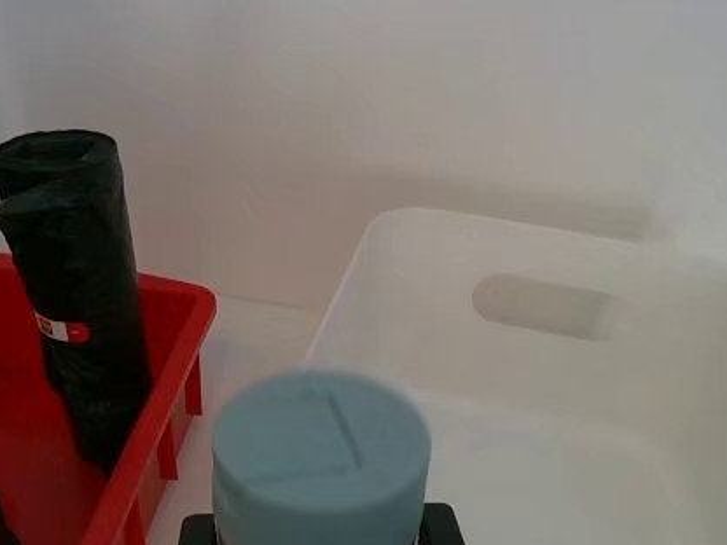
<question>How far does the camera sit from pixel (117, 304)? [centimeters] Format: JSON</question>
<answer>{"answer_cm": 28.4}</answer>
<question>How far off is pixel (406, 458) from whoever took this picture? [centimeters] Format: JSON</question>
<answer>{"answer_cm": 13.2}</answer>
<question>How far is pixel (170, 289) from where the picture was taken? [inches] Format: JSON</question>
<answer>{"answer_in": 13.8}</answer>
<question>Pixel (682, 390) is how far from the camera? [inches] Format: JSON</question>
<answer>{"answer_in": 14.3}</answer>
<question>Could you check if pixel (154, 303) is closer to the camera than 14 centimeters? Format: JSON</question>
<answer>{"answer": false}</answer>
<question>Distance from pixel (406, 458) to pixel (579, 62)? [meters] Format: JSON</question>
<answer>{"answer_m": 0.293}</answer>
